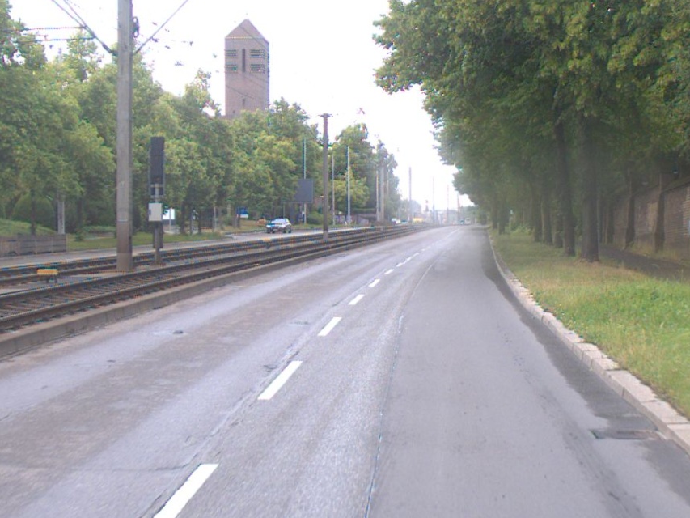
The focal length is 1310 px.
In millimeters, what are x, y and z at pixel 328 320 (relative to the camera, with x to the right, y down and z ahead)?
(-239, 883, 19663)

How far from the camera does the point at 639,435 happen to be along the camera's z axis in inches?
363

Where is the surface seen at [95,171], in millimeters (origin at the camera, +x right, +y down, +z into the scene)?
(-12455, -4171, 66361)

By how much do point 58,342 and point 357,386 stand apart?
501 centimetres

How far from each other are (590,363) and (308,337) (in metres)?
4.48

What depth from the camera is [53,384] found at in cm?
1219

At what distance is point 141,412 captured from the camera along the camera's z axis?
10.6 metres

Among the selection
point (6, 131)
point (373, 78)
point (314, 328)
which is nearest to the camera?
point (314, 328)

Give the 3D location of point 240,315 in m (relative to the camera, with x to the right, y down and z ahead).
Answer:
(-1.59, 0.82, 20.27)

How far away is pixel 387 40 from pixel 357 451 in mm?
34657

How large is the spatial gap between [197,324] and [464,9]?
1629cm

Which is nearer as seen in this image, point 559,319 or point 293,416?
point 293,416

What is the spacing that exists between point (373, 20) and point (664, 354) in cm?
2561

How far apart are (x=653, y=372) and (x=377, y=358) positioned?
12.4 feet

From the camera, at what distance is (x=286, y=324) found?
18.8 metres

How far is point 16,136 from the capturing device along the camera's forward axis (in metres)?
55.0

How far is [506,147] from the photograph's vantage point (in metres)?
59.7

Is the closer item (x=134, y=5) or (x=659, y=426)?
(x=659, y=426)

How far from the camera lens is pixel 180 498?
23.9ft

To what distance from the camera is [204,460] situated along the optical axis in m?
8.54

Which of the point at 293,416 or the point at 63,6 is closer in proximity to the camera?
the point at 293,416

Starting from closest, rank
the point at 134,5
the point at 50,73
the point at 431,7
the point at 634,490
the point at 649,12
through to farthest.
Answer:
the point at 634,490, the point at 649,12, the point at 134,5, the point at 431,7, the point at 50,73

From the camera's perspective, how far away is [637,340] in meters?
13.1
